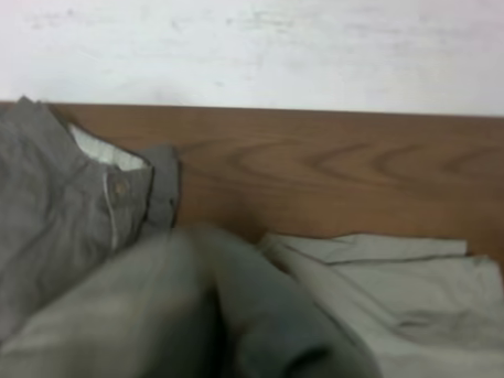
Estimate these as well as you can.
Operator: Would the white garment seen at column 413, row 294 be cut away before the middle if you cropped the photo bit by bit from its right side?
Robot: yes
Operator: If you kept only the pixel columns with index above width / 2, would the part of the white garment seen at column 413, row 294 still be visible?
Robot: yes
